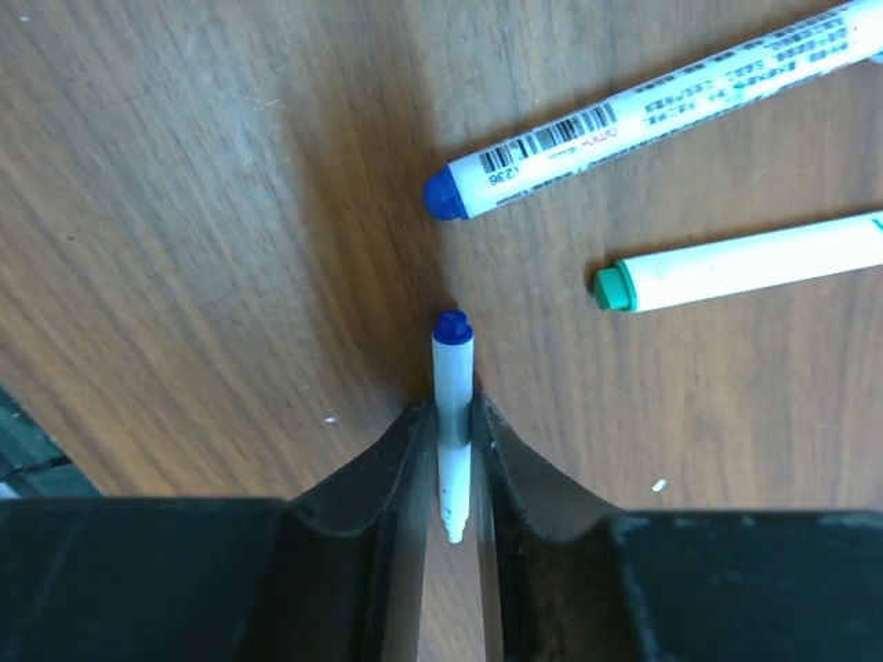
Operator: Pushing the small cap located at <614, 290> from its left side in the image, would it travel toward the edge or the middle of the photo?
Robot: the edge
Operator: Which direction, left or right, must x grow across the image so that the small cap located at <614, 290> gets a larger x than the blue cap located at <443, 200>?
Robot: right
